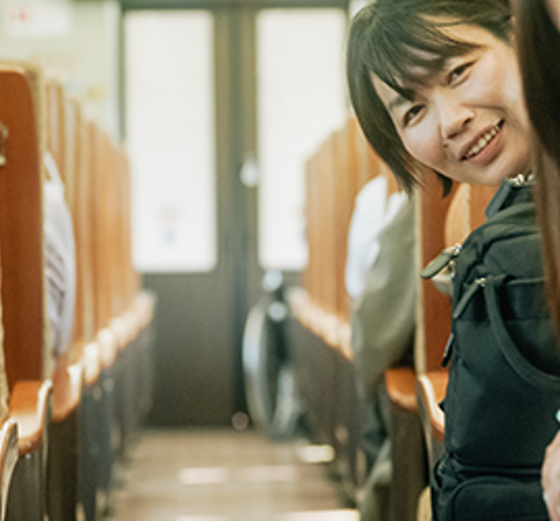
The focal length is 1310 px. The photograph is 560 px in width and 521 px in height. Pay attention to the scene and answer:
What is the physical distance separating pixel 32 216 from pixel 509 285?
3.95 feet

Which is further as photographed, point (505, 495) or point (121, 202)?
point (121, 202)

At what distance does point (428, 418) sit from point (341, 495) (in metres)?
3.40

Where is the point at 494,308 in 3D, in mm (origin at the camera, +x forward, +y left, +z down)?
(1542, -252, 56)

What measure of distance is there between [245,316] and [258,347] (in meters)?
0.98

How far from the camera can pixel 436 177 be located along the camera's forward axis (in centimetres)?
243

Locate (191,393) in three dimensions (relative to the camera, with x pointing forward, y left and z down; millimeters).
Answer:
(7989, 532, 797)

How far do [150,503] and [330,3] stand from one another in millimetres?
3608

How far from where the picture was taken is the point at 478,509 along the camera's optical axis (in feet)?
5.27

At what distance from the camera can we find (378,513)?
131 inches

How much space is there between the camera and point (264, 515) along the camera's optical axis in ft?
17.2

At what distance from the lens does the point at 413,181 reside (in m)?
2.28

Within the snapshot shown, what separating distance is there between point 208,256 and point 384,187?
4.66 meters

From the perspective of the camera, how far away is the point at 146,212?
26.5ft

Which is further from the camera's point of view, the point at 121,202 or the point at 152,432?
the point at 152,432

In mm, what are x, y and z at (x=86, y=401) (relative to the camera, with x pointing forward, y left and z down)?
(3589, 526, 380)

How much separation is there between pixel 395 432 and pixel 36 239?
86 cm

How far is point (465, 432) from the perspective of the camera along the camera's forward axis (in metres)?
1.62

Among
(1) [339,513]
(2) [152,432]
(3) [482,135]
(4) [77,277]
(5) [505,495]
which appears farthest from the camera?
(2) [152,432]

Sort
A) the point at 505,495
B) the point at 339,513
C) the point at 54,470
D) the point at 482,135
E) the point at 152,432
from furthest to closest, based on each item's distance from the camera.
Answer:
the point at 152,432
the point at 339,513
the point at 54,470
the point at 482,135
the point at 505,495

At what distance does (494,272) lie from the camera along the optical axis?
1560 mm

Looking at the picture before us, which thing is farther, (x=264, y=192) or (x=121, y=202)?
(x=264, y=192)

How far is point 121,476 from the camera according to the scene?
20.0 feet
